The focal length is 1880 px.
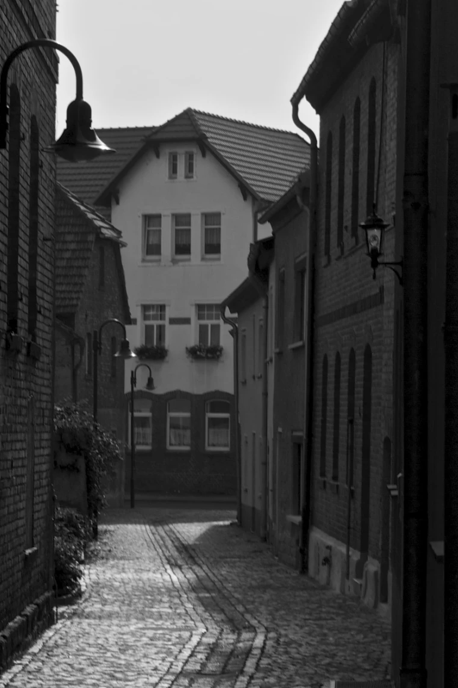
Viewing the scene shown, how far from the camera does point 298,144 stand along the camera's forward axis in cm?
6992

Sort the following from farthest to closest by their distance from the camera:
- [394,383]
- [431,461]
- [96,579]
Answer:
[96,579], [394,383], [431,461]

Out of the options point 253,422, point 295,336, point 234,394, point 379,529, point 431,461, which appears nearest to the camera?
point 431,461

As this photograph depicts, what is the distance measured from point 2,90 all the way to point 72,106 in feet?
1.82

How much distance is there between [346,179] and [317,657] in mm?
11012

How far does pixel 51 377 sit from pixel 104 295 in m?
32.5

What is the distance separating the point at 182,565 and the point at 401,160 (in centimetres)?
1895

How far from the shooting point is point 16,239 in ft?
55.5

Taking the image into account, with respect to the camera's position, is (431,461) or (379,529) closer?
(431,461)

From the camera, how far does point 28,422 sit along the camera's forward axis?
17694mm

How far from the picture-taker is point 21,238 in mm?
17348

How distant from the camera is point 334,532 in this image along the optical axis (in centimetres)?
2668

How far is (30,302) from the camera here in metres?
18.1

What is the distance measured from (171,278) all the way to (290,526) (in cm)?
3379

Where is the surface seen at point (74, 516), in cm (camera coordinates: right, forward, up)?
(-227, 2751, -253)

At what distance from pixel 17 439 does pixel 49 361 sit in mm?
2790

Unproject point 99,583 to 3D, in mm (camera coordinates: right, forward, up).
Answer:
(-1796, 25954, -3317)

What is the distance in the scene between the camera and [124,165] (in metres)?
66.1

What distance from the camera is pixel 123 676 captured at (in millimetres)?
14798

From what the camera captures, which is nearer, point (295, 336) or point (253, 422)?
point (295, 336)

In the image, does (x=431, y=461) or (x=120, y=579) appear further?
(x=120, y=579)

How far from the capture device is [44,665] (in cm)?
1543

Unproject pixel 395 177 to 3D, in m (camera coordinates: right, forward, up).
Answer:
(1.35, 15.40, 1.34)
